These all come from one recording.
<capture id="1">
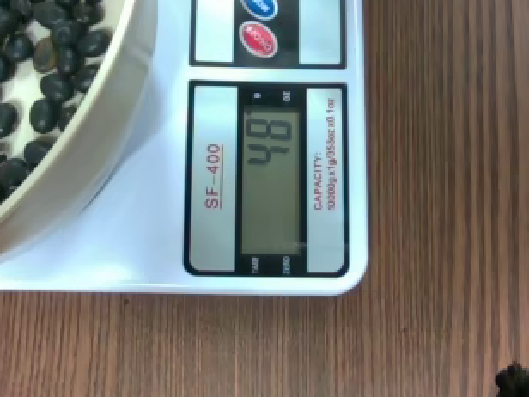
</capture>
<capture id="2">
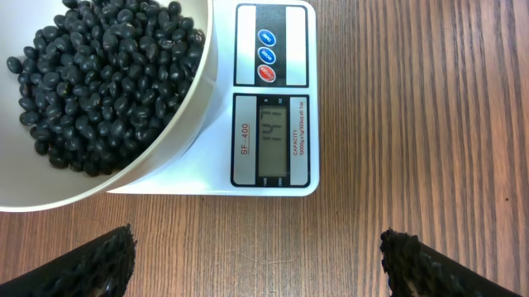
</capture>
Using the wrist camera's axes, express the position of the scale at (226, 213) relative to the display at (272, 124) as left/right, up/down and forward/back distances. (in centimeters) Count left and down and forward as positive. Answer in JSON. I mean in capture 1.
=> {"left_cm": 1.6, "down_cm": 3.1, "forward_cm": -0.5}
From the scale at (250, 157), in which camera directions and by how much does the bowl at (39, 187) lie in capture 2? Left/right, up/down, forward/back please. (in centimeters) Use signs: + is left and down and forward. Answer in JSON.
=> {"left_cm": 11.4, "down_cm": 1.5, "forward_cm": -4.5}
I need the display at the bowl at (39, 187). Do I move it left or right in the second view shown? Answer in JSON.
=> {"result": "left"}
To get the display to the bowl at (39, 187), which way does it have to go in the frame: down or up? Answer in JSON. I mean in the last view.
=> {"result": "down"}
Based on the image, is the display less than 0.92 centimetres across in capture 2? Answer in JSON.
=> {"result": false}
